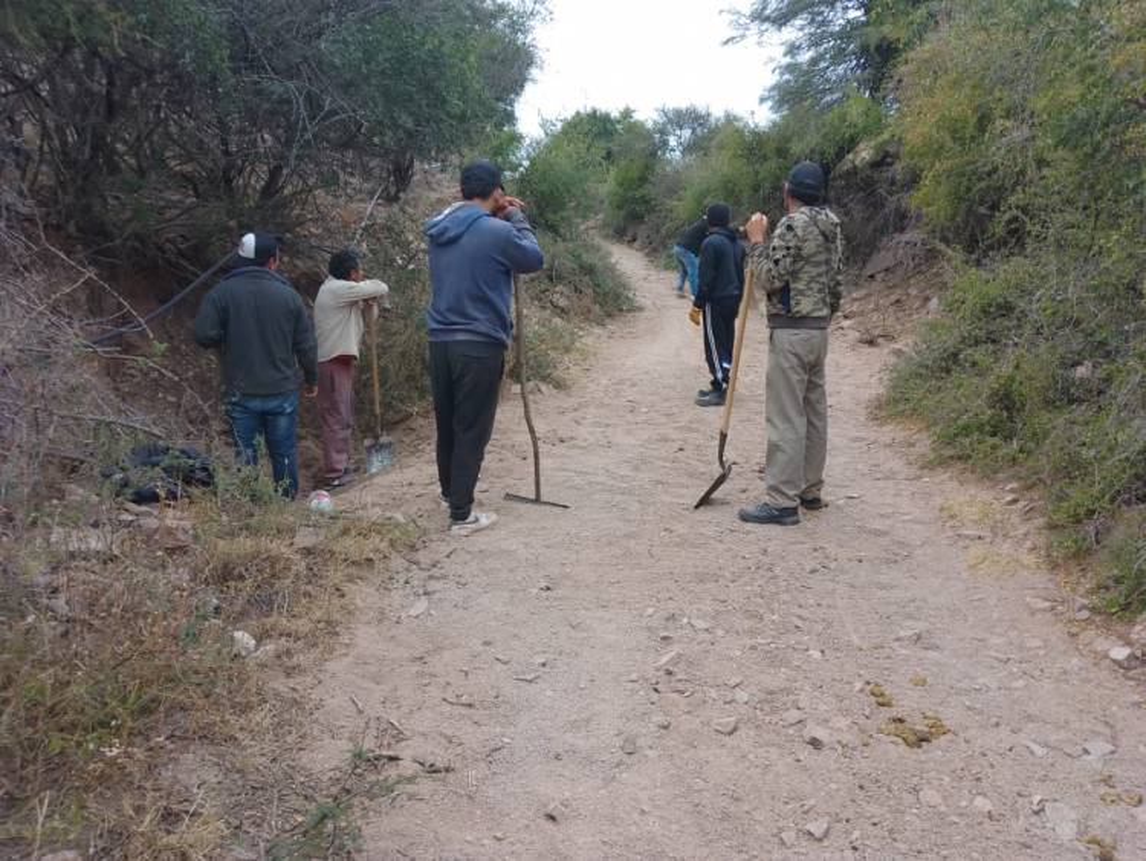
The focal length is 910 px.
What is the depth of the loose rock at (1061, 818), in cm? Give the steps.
Opposite edges: (1061, 802), (1061, 839)
Physical span ≈ 11.1 cm
Span in the image = 839 − 802 = 37 px
Distance from the camera = focal length × physical span / span in the image = 910 × 11.1 / 37 = 273.0 cm
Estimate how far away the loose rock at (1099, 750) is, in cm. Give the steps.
Opposite edges: (1082, 750), (1115, 750)
Physical span ≈ 11.2 cm
Span in the image = 1115 − 1082 = 33 px
Distance from the camera = focal length × physical span / span in the image = 910 × 11.2 / 33 = 308.8 cm
